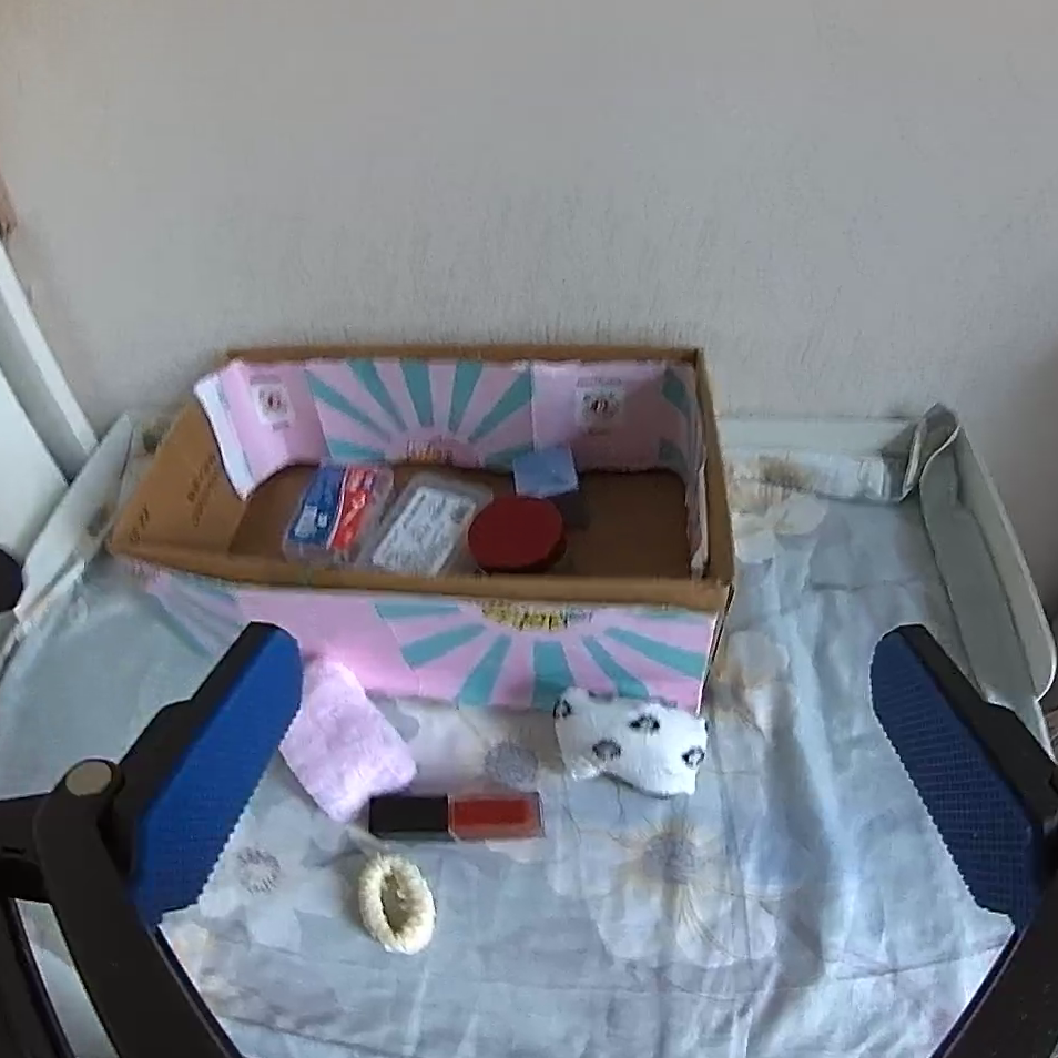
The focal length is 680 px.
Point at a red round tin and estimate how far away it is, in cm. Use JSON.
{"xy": [517, 536], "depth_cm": 34.6}
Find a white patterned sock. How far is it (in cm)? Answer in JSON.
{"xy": [633, 741], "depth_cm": 27.0}
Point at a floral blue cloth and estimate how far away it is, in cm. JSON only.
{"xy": [748, 957], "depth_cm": 21.7}
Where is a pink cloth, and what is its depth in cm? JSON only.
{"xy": [343, 741], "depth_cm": 27.8}
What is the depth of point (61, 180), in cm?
31.3
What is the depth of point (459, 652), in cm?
28.9
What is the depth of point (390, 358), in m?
0.383
